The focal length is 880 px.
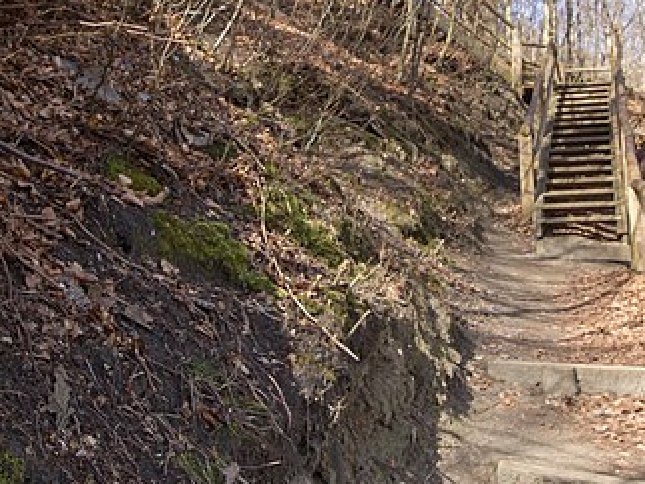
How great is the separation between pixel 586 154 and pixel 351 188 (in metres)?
6.32

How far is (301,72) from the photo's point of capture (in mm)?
8139

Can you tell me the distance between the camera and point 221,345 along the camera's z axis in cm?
353

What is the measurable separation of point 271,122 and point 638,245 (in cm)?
445

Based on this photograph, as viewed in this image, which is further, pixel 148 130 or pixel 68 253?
pixel 148 130

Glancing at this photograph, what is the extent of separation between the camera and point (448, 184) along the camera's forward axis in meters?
10.8

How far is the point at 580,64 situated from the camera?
24258mm

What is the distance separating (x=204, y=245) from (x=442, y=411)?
2.06 metres

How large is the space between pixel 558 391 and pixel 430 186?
4.53m

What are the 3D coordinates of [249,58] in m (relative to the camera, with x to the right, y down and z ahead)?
(-0.62, -1.56, 7.37)

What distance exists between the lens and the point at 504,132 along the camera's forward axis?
15.5 metres

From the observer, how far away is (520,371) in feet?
19.1

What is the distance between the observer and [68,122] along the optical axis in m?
4.01

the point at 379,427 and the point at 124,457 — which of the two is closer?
the point at 124,457

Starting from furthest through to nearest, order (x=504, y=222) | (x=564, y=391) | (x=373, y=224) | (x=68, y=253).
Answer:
(x=504, y=222), (x=373, y=224), (x=564, y=391), (x=68, y=253)

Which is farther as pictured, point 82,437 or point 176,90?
point 176,90

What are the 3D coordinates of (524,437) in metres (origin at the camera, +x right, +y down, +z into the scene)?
(1.17, 1.11, 5.18)

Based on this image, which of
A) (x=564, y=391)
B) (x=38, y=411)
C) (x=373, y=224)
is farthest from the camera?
(x=373, y=224)

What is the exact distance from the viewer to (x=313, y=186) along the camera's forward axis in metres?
6.13

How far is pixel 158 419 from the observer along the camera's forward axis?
2938 millimetres

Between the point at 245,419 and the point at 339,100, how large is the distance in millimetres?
5825

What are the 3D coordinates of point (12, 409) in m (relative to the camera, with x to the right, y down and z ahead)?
(-0.84, 0.45, 2.46)

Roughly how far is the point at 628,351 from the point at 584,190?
209 inches
